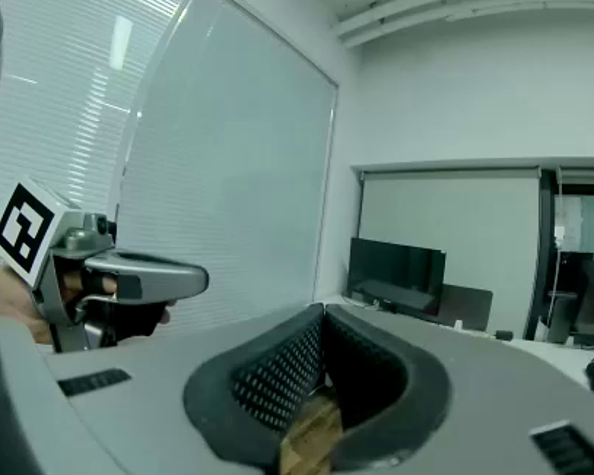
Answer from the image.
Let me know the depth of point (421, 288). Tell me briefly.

Around 46.7 inches.

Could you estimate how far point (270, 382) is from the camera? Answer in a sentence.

Point (270, 382) sits about 3.2 inches away.

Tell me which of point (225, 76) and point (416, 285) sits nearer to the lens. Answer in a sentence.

That would be point (225, 76).

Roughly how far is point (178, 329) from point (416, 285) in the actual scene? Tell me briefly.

Just about 51.9 inches.

